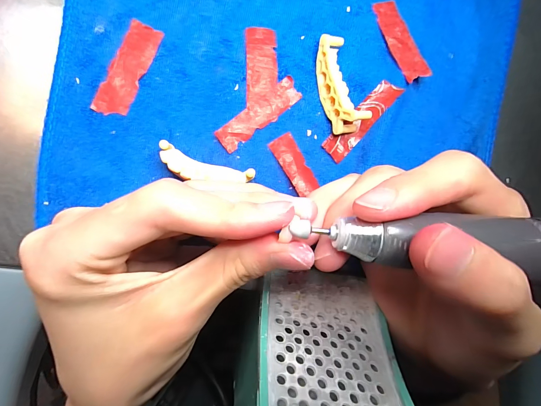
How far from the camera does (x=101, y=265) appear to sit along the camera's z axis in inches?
3.88

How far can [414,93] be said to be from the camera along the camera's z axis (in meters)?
0.192

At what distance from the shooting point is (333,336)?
162 mm

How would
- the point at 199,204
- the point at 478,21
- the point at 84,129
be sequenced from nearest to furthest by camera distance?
the point at 199,204, the point at 84,129, the point at 478,21

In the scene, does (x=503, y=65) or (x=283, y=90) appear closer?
(x=283, y=90)

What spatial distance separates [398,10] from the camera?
0.191 metres

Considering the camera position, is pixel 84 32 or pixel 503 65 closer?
pixel 84 32

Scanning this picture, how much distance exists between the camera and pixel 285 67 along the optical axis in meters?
0.183

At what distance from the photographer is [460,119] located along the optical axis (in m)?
0.198

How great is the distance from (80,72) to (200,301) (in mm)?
150

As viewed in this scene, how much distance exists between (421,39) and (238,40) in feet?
0.394

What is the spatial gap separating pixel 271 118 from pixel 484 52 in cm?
15.6

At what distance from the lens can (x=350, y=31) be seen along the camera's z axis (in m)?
0.189

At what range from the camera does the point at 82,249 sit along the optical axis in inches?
3.76

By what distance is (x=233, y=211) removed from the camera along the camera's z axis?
0.100 m

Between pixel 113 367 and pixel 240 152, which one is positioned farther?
pixel 240 152

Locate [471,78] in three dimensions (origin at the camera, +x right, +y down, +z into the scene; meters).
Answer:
(0.137, -0.085, 0.199)

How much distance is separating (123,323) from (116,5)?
0.176 metres

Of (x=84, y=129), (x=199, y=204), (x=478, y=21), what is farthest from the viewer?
(x=478, y=21)

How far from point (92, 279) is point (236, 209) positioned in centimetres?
5.6

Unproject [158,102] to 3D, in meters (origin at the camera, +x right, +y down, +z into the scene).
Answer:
(-0.067, -0.060, 0.172)

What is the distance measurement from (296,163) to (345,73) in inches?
2.73

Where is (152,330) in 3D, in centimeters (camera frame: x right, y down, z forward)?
(-4.6, 5.0, 11.3)
